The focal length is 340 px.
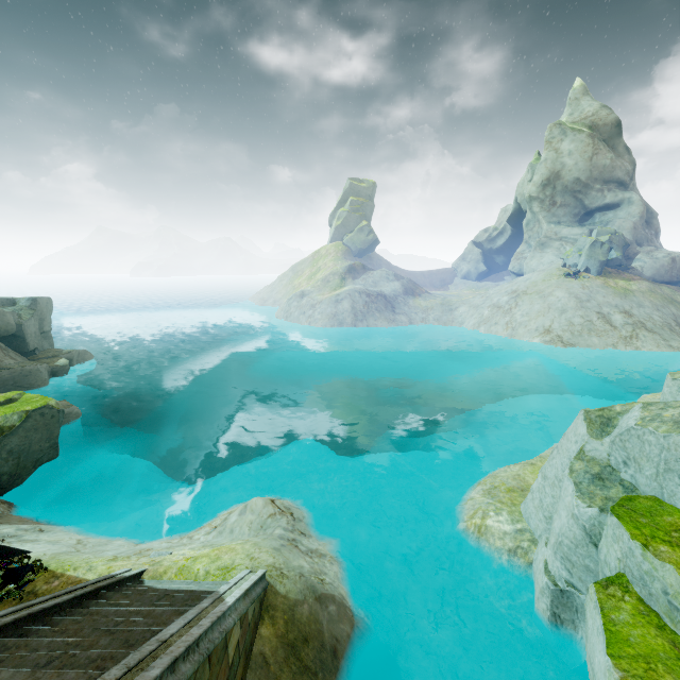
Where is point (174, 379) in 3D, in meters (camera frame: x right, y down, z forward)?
(-20.49, 4.94, 42.16)

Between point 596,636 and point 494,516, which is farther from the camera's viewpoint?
point 494,516

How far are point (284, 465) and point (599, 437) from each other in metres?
10.8

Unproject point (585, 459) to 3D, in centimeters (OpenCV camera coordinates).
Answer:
(565, 275, 781)

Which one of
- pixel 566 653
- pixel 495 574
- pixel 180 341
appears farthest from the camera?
pixel 180 341

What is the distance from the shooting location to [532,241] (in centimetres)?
5116

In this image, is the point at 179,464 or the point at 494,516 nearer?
the point at 494,516

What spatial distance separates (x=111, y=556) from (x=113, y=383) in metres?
49.7

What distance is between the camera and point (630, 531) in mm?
5875

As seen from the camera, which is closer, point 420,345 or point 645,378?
point 645,378

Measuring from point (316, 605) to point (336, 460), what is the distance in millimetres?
7634

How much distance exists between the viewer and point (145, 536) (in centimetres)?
1037

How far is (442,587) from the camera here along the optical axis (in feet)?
29.5

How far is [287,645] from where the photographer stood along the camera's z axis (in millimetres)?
6164

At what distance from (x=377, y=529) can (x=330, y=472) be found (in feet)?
11.2

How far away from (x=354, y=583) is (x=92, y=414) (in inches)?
985

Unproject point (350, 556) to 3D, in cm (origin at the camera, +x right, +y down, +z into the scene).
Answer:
(29, 613, 964)

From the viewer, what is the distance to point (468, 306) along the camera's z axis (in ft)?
147

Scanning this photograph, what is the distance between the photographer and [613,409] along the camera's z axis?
821 centimetres

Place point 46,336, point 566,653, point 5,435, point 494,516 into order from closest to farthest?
1. point 566,653
2. point 494,516
3. point 5,435
4. point 46,336

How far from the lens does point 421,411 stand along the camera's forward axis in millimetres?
28469

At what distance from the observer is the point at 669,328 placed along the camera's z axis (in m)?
33.0

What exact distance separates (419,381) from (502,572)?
2585 centimetres
